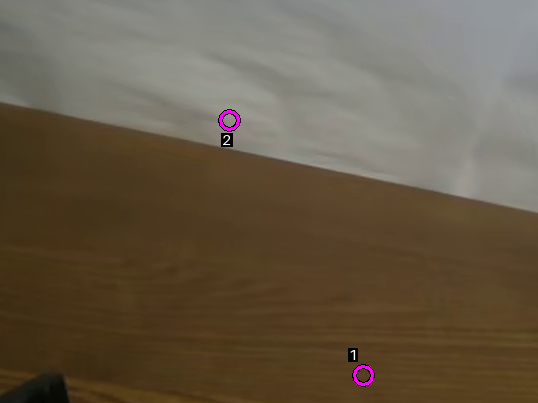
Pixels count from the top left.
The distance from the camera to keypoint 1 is 33.5 centimeters.
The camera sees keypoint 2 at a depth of 62.6 centimeters.
